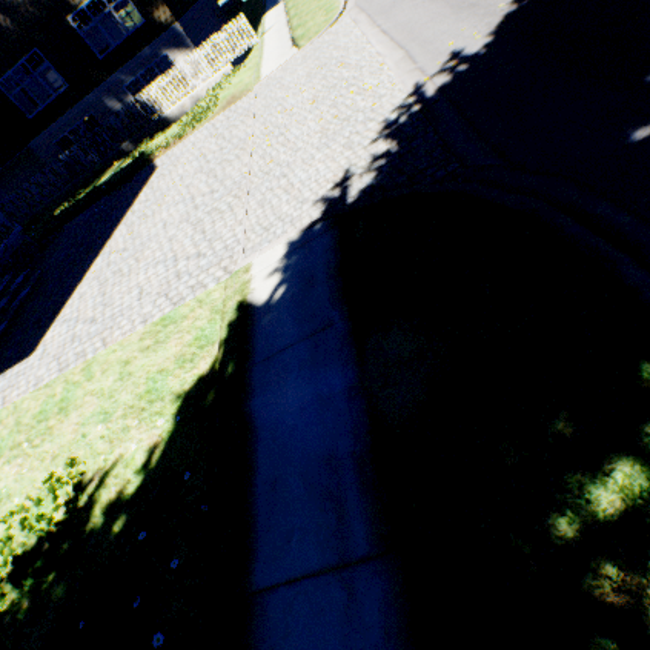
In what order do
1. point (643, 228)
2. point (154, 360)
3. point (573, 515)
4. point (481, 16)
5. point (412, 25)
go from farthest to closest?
point (412, 25), point (481, 16), point (154, 360), point (643, 228), point (573, 515)

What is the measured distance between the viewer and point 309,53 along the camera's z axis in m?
13.4

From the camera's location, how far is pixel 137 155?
18.2 meters

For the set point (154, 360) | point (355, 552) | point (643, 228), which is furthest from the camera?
point (154, 360)

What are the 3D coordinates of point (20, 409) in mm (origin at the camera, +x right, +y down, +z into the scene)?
(-5082, 1399, 7789)

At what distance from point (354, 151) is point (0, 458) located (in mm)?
6993

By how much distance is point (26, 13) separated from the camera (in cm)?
2029

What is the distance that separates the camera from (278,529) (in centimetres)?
359

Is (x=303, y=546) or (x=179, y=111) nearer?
(x=303, y=546)

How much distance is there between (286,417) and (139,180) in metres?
13.0

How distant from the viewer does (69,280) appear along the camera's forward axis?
11.4m

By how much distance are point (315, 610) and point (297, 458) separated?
1.10 m

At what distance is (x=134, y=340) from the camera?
7.24m

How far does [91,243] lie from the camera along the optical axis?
1269 centimetres

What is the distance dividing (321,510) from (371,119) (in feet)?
21.0

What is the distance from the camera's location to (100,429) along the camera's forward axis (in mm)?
6030

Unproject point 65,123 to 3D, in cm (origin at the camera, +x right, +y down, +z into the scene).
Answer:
(-1338, -1032, 2349)

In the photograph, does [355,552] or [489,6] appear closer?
[355,552]

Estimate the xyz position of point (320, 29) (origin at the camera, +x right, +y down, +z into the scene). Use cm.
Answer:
(-21, -897, 1451)

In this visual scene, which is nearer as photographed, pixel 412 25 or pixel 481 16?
pixel 481 16

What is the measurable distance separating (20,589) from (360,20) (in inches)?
549

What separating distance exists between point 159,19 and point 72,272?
15822mm

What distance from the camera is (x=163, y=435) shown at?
206 inches
